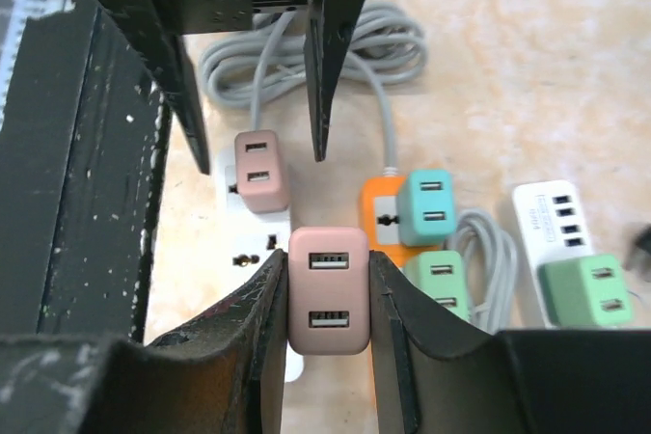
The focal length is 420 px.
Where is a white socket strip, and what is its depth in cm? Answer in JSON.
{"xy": [550, 231], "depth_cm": 28.9}
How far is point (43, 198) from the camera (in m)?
0.30
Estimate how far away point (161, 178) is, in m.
0.31
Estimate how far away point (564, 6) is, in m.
0.38
